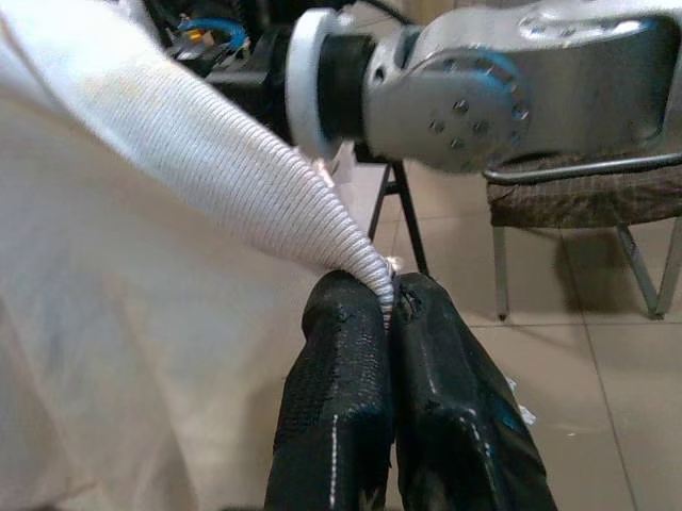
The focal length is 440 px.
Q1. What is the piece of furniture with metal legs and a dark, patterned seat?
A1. A chair

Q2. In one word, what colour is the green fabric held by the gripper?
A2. White

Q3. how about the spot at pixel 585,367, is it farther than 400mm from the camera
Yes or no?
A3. Yes

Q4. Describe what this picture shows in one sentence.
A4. Black gripper fingers pinch the ribbed edge of a hanging white cloth, with a grey robot arm, a chair and a tiled floor behind.

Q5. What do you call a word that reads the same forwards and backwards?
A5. A palindrome

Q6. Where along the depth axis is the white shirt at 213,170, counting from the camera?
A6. 86mm

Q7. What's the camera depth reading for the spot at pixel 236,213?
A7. 88mm

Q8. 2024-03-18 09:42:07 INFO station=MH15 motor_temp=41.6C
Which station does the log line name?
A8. The log line names station MH15.

